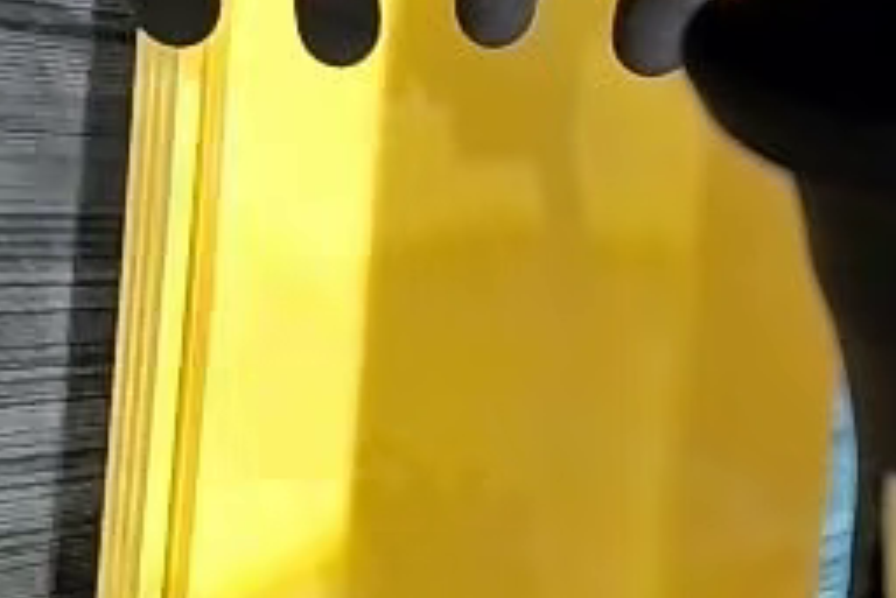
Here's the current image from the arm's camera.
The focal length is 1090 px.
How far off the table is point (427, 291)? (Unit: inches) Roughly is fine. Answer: Its height is 0in.
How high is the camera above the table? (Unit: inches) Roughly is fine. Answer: It's 14in up.
